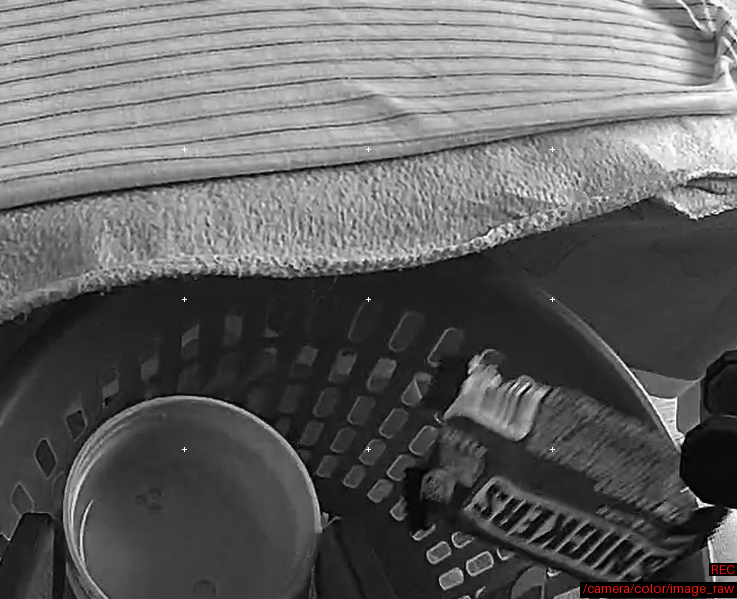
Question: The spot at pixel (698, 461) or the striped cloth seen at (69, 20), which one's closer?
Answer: the spot at pixel (698, 461)

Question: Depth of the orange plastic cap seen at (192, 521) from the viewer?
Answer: around 5 inches

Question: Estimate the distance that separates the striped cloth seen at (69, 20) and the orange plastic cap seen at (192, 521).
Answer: around 6 inches

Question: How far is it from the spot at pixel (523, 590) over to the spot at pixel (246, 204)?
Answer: around 9 inches

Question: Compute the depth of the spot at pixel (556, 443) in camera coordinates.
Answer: around 7 inches

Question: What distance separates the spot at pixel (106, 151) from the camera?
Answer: around 6 inches

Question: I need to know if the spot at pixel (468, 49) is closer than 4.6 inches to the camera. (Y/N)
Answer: N

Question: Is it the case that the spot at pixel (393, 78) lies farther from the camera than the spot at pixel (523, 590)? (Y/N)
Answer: N

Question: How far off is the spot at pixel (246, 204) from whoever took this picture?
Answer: around 6 inches

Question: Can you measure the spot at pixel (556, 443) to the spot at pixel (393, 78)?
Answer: around 4 inches

